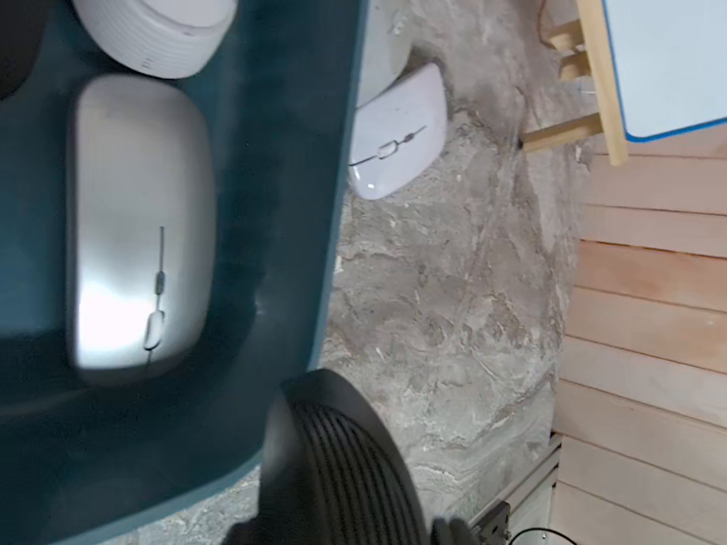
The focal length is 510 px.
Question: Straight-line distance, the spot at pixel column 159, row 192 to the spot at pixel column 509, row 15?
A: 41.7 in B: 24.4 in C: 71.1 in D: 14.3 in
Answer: D

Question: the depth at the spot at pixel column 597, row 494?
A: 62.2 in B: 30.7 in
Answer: B

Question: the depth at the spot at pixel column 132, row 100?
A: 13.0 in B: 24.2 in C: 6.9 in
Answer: C

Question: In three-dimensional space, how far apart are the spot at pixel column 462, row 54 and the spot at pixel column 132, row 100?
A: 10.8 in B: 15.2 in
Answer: A

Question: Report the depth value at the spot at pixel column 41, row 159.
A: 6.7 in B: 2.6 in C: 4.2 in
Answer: A

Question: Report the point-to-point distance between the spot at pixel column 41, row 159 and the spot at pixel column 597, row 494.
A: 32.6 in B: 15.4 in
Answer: A

